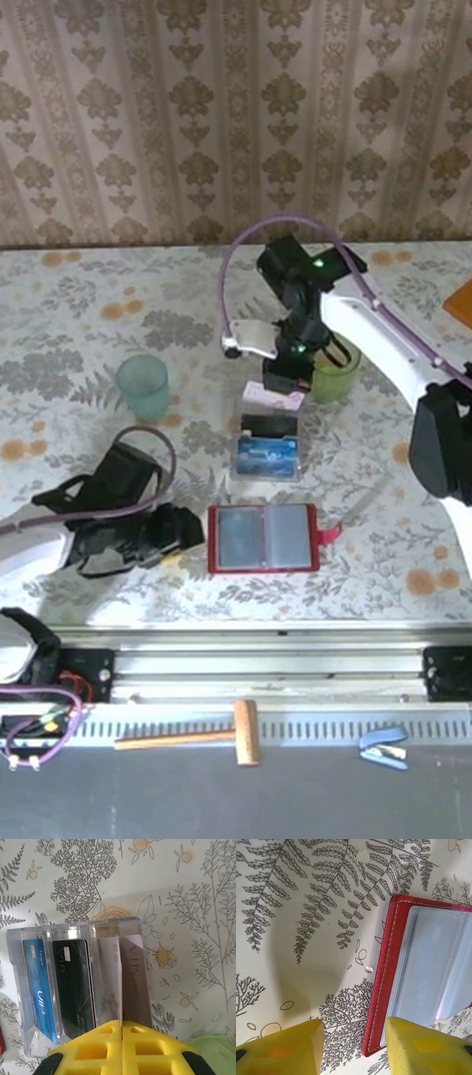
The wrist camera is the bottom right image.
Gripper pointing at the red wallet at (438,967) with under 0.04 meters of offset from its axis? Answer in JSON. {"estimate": false}
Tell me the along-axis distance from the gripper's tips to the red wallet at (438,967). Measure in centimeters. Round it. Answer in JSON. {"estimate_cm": 5}
